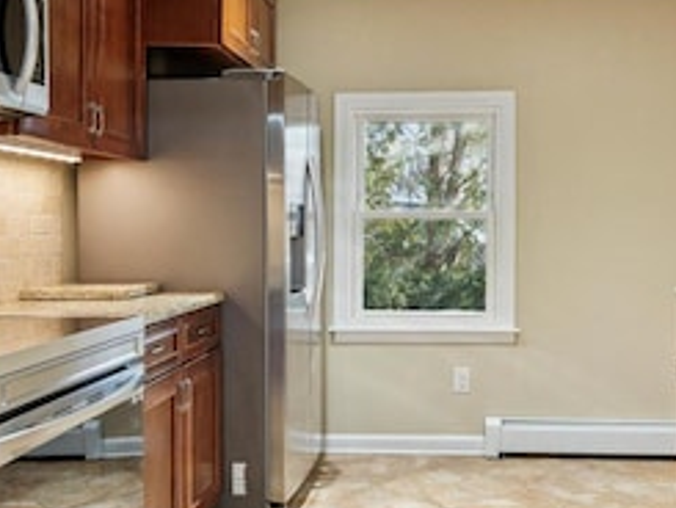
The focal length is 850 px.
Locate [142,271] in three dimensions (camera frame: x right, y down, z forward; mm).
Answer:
(-732, 62, 3319)

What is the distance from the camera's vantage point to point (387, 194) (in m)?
4.26

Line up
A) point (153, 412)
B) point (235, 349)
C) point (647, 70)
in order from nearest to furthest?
point (153, 412) < point (235, 349) < point (647, 70)

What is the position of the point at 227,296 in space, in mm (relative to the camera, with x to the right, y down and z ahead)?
(-404, 156, 3265)

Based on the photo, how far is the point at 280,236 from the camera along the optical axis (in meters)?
3.31

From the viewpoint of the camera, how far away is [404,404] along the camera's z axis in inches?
166

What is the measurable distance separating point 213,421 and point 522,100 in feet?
6.94

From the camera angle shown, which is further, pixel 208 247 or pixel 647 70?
pixel 647 70

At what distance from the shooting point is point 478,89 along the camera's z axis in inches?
161

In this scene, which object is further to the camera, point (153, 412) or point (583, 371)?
point (583, 371)

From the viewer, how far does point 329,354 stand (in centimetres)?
425

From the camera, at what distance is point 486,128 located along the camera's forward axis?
13.6 ft

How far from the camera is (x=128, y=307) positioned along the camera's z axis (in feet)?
9.08

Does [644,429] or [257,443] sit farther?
[644,429]

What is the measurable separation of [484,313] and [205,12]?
1964mm

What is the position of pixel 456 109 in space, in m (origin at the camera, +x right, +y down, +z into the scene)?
(0.60, -0.72, 4.13)

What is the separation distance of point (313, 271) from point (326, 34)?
127 centimetres

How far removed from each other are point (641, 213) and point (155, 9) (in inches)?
94.9

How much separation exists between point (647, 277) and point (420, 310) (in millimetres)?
1126

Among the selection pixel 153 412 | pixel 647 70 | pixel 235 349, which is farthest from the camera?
pixel 647 70

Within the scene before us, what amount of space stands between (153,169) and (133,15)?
1.91 ft

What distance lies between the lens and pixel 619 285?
159 inches

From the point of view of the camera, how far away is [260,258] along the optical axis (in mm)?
3234
